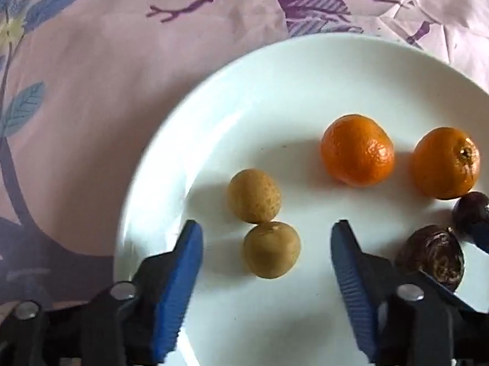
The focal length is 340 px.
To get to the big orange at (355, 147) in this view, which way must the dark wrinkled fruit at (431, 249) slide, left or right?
left
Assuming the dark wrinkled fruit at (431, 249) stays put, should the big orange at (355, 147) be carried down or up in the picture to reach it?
down
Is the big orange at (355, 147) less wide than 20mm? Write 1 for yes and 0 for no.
0
